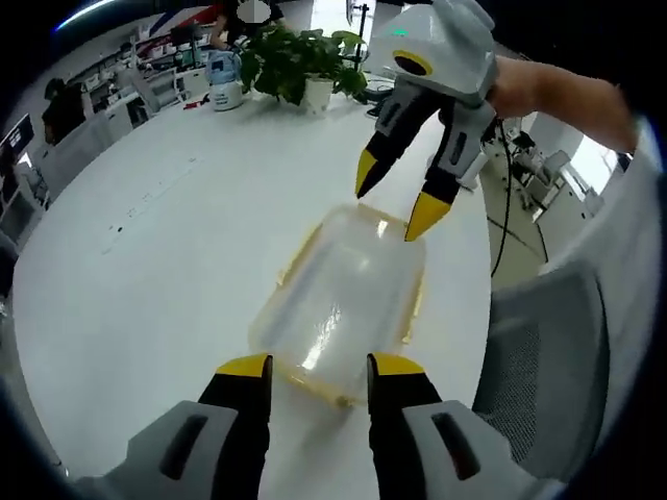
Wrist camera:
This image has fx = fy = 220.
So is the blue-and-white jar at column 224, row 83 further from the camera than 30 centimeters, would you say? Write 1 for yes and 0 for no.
1

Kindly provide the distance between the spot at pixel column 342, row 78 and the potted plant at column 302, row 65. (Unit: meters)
roughly 0.126 meters

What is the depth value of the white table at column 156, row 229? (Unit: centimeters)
It's about 26.8 centimeters away.

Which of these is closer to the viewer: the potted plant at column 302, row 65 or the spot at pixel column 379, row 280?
The spot at pixel column 379, row 280 is nearer the lens.

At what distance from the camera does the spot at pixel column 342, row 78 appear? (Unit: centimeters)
Maybe 47.9 centimeters.

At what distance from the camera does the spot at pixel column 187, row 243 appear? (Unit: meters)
The spot at pixel column 187, row 243 sits about 0.261 meters away.

